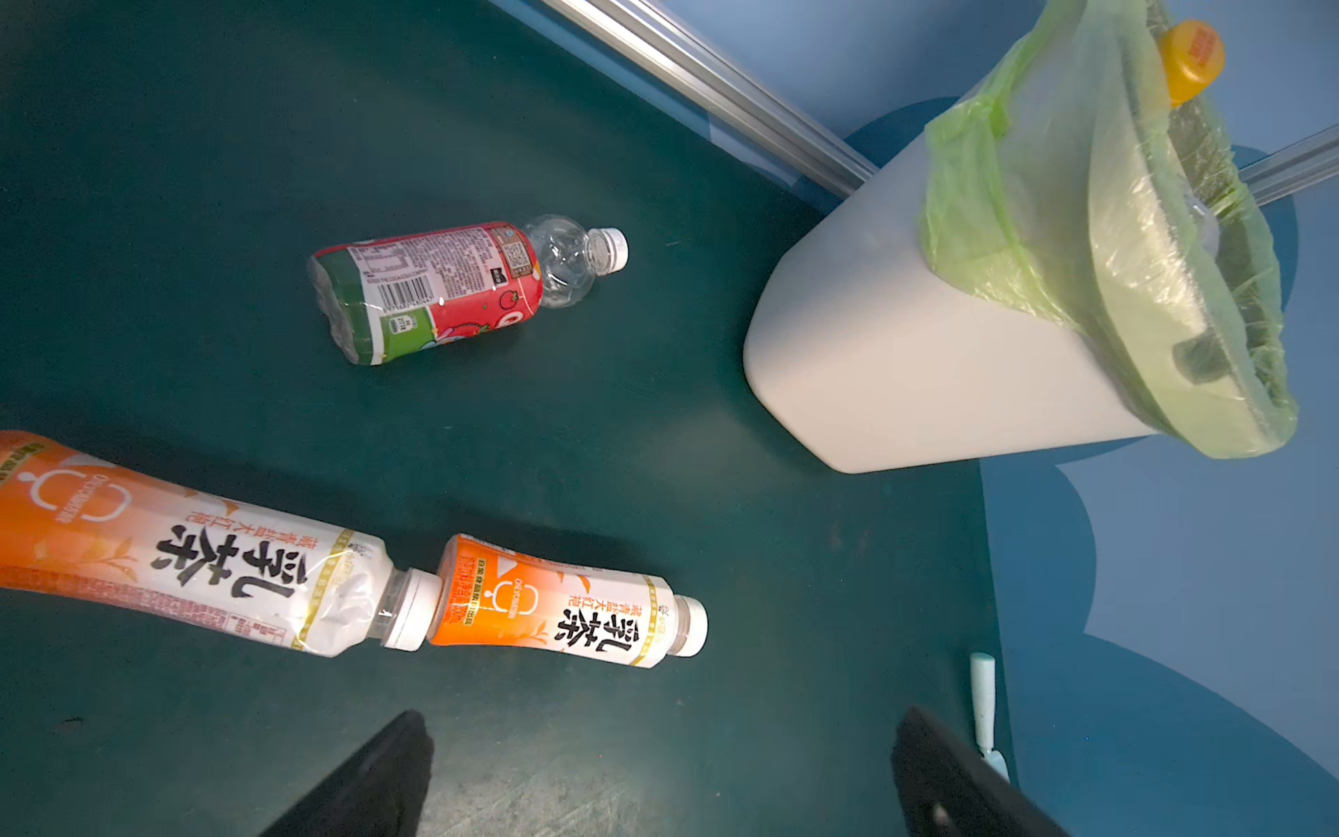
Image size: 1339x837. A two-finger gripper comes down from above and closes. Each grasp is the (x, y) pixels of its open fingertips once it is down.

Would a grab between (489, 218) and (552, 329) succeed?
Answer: Yes

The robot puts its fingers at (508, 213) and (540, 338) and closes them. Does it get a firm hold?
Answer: Yes

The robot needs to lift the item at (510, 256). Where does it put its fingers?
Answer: [[430, 226], [495, 352]]

